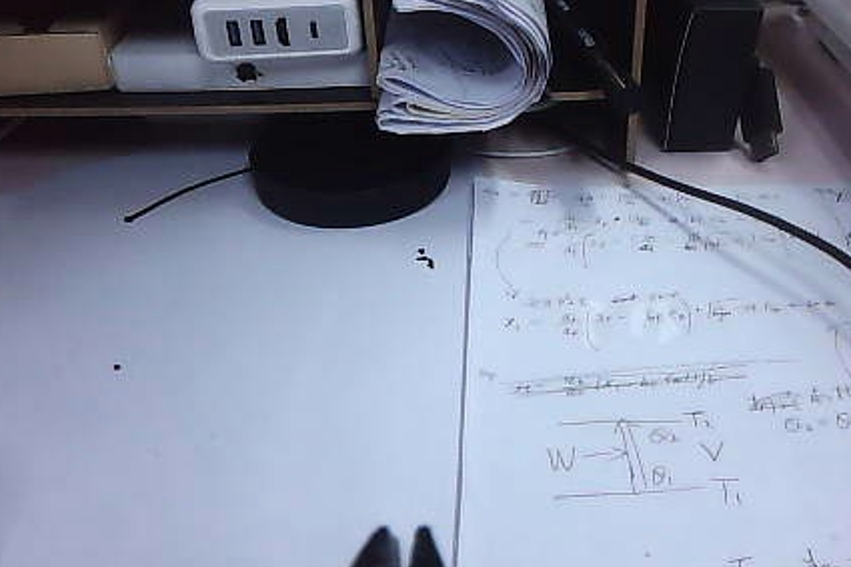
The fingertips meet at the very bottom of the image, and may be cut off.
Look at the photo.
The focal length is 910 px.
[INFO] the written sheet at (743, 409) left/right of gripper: Right
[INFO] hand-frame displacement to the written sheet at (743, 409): Right: 0.094 m; down: 0.155 m; forward: 0.174 m
